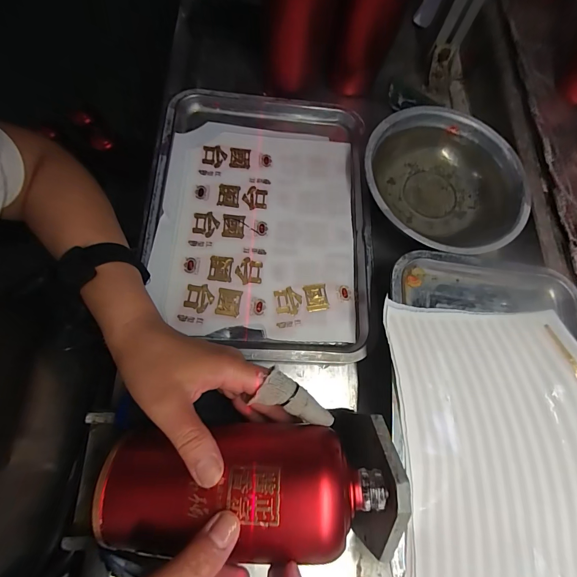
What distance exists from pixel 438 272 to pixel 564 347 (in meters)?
0.14

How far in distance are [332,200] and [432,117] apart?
0.17 m

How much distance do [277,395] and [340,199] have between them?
0.920 ft

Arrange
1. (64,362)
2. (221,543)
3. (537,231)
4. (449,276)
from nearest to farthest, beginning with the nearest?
(221,543)
(64,362)
(449,276)
(537,231)

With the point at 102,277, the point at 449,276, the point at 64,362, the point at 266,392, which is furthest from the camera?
the point at 449,276

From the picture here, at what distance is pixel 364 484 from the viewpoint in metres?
0.23

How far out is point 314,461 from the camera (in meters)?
0.23

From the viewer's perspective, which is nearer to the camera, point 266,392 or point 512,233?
point 266,392

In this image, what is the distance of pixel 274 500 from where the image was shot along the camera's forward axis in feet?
0.66

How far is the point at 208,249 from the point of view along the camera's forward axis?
0.39 meters

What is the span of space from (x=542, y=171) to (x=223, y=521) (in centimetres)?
56.5

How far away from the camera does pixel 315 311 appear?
38.1 cm

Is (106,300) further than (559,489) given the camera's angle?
No

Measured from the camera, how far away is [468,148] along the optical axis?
0.46 m

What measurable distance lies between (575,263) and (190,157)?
49.3 cm

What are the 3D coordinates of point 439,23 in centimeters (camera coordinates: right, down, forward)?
(24.5, -43.0, 54.3)

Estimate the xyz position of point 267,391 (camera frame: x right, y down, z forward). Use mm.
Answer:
(-15, 73, 238)

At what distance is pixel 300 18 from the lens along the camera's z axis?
463mm

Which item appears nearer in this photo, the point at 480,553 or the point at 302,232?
the point at 480,553

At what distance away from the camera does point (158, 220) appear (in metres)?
0.38

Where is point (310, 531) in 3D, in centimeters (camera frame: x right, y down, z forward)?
(1.3, 15.2, 21.1)

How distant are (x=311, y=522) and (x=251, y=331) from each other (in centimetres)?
19.2

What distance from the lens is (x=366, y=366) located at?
13.92 inches
